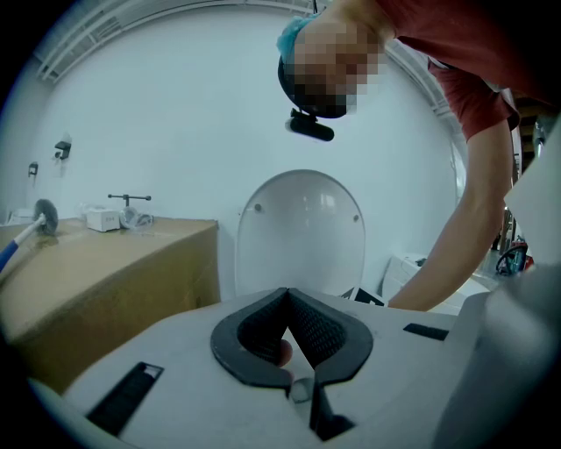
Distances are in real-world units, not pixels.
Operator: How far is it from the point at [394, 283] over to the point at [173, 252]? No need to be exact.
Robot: around 38 inches
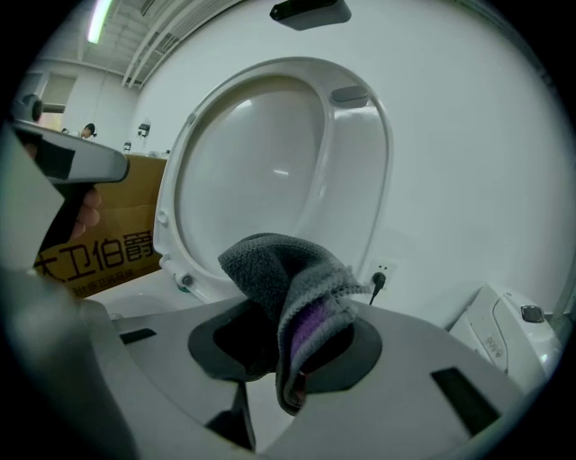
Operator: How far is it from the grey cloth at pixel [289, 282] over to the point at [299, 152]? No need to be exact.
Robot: around 5 inches
